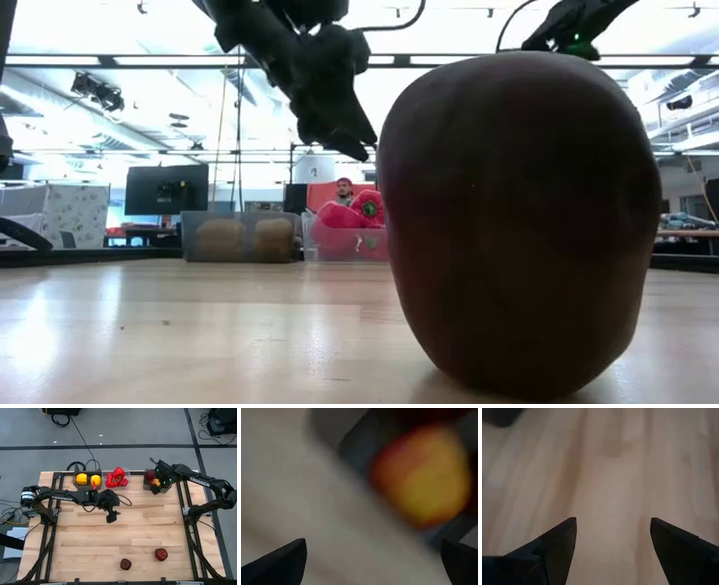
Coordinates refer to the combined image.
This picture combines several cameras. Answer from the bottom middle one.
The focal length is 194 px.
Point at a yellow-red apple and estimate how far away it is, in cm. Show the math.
Location: (423, 473)
Opposite edges: (397, 439), (457, 514)
Apparent size = √((457 − 397)² + (514 − 439)²) = 96 px
Actual size ≈ 8.1 cm
Depth = focal length × actual size ÷ apparent size = 194 × 8.1 ÷ 96 = 16.4 cm
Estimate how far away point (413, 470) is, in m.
0.149
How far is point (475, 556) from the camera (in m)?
0.082
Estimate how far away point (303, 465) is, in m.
0.230
